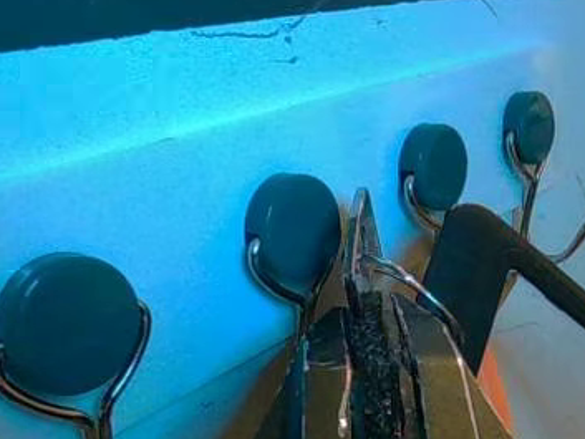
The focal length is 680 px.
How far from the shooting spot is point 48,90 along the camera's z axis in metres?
0.091

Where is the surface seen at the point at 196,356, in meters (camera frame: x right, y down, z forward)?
(-0.016, 0.022, 0.108)

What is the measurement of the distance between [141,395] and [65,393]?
0.015 meters

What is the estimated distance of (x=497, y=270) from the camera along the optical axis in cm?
12.6

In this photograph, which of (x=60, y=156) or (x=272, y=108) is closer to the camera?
(x=60, y=156)

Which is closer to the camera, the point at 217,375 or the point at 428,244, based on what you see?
the point at 217,375

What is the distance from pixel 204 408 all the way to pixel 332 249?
0.036m

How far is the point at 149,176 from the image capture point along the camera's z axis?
0.334 feet

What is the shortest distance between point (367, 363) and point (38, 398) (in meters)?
0.044

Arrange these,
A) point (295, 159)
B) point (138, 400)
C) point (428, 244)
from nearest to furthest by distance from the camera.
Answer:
point (138, 400) → point (295, 159) → point (428, 244)

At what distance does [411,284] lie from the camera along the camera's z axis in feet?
0.384

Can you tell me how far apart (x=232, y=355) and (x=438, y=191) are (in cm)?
6.5

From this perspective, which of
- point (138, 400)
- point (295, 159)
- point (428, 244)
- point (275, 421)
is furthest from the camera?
point (428, 244)

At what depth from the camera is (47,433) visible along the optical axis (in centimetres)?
9.1

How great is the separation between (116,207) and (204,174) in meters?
0.017

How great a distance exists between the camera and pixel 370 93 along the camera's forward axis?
0.138 meters

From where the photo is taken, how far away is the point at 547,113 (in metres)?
0.186

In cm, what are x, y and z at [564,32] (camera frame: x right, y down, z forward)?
(7.9, -5.5, 19.8)

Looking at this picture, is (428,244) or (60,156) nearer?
(60,156)

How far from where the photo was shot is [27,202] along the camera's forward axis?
8.9 cm

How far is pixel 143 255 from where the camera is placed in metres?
0.101

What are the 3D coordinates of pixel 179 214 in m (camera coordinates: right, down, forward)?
(-0.018, -0.001, 0.105)

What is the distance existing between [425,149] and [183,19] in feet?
0.211
